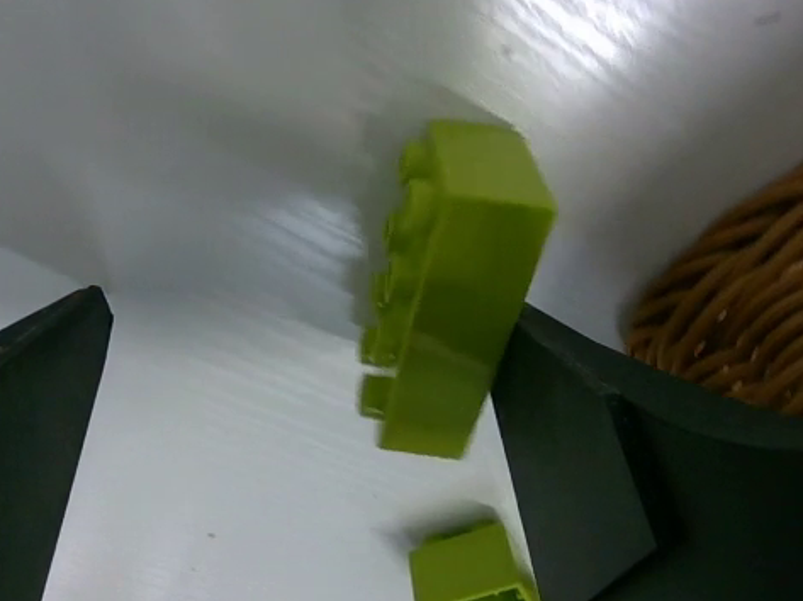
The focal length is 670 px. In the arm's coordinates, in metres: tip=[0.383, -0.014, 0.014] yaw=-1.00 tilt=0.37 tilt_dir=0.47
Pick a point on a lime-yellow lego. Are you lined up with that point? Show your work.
Lime-yellow lego: at (459, 289)
Where the gripper would land: (290, 291)
Error right in the image ≈ 0.030 m
Error up in the image ≈ 0.021 m
Image right, in the arm's axes = (cos(yaw), sin(yaw)) = (cos(-1.00), sin(-1.00)) = (0.540, -0.841)
Image up, in the arm's axes = (-sin(yaw), cos(yaw)) = (0.841, 0.540)
Move = error right × image right + error up × image up = 0.030 × (0.540, -0.841) + 0.021 × (0.841, 0.540) = (0.034, -0.014) m
New position = tip + move = (0.383, -0.014) + (0.034, -0.014) = (0.417, -0.028) m
Distance to move = √(0.034² + (-0.014)²) = 0.037 m
Lined up (within 0.02 m)? 0.037 ≥ 0.02, so no
